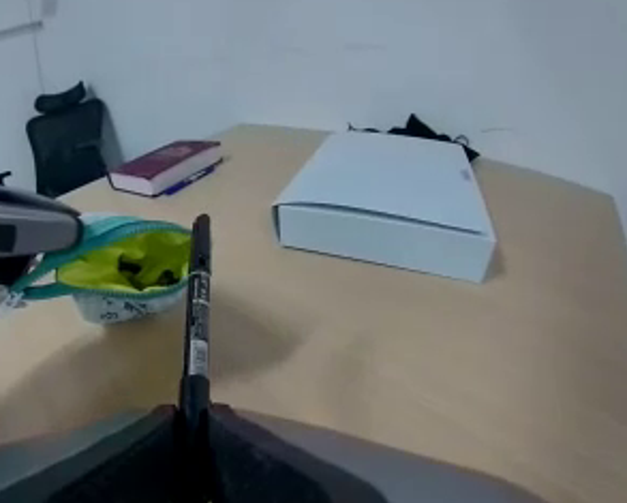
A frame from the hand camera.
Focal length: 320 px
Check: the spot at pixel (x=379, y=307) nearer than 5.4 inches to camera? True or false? false
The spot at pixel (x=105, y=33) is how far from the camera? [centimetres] It's about 114.7 centimetres away.
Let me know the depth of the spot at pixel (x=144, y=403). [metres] 0.229 metres or so.
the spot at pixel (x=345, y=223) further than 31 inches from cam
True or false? false
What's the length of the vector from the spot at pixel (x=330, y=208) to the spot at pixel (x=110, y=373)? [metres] Estimated: 0.292 metres.
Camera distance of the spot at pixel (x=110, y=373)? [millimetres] Roughly 247 millimetres.
